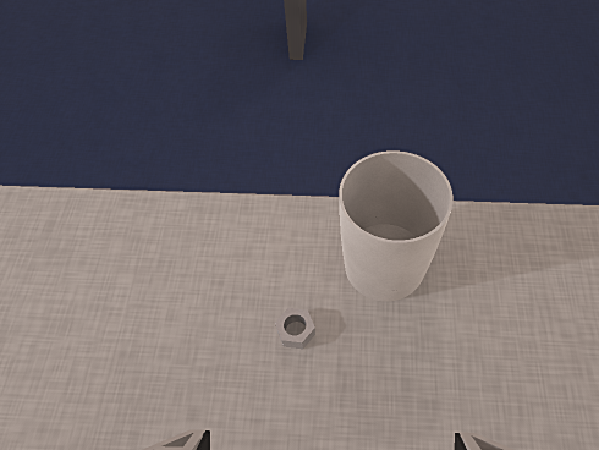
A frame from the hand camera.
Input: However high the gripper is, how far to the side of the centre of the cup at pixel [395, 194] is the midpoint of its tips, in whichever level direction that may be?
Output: About 107 millimetres.
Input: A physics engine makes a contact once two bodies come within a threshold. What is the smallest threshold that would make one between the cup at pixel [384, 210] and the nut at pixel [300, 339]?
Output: About 26 millimetres.
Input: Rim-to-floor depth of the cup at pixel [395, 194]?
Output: About 52 millimetres.
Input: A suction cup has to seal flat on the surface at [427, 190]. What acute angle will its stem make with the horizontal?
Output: About 2 deg.
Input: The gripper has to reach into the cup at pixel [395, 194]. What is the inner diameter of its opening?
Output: About 44 millimetres.
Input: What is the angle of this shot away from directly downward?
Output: About 33 deg.
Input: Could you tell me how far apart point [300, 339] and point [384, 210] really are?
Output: About 75 millimetres.
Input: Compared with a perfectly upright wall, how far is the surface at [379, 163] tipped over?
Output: About 1 deg.
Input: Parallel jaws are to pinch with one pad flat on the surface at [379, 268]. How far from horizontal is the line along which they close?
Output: About 3 deg.
